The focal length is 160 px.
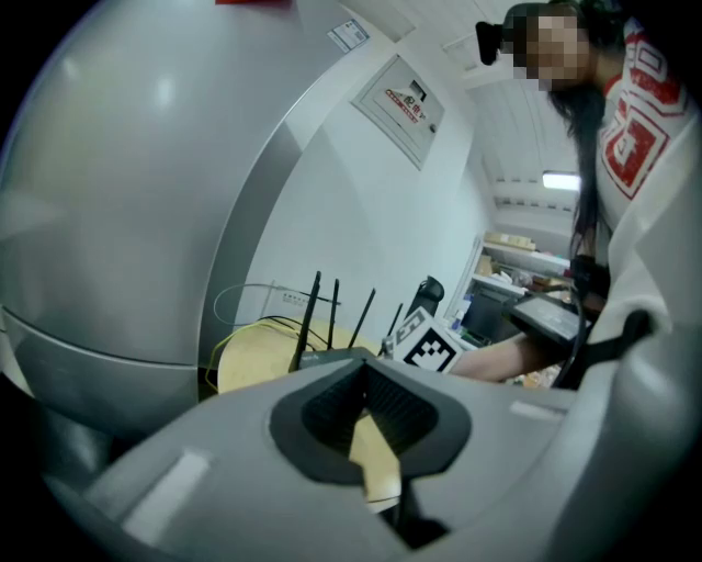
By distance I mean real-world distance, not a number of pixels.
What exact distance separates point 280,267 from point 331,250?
0.653ft

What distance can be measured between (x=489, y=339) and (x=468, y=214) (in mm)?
1204

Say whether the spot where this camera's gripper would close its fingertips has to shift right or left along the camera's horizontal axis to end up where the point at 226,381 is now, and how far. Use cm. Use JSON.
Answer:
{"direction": "left", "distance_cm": 22.5}

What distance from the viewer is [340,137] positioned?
1.610 ft

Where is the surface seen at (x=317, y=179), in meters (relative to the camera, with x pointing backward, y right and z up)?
(-0.513, -0.128, 0.338)

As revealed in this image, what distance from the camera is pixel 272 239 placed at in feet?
1.68

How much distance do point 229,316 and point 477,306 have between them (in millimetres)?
1827

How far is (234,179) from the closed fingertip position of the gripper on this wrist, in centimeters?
27.6

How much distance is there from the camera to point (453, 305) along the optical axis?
1658 millimetres

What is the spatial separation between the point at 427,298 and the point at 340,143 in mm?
1088

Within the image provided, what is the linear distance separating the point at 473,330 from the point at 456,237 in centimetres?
88.0

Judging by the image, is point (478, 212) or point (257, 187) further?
point (478, 212)

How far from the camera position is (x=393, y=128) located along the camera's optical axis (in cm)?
55.1

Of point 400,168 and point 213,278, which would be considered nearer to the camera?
point 213,278

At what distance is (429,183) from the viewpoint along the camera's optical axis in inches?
29.29

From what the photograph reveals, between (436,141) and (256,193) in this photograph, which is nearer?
(256,193)

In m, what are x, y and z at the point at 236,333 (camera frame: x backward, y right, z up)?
(-0.340, -0.286, -0.134)

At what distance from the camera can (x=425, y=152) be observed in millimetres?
665

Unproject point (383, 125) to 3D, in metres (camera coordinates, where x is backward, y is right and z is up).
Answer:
(-0.528, 0.116, 0.621)

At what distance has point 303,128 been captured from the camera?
0.56 meters

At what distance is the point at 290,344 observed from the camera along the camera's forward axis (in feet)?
1.34

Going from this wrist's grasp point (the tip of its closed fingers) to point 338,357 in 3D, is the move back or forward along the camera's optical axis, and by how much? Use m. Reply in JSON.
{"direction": "forward", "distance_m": 0.252}

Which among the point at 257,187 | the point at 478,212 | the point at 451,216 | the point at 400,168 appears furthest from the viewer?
the point at 478,212

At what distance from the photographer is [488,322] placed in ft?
3.95

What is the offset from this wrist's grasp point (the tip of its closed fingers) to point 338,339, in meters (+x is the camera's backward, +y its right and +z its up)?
(-0.451, -0.066, -0.165)

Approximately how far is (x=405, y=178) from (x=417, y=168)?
10.2 centimetres

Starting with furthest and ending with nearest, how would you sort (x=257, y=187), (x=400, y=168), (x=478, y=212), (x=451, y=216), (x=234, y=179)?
(x=478, y=212) > (x=451, y=216) > (x=400, y=168) > (x=257, y=187) > (x=234, y=179)
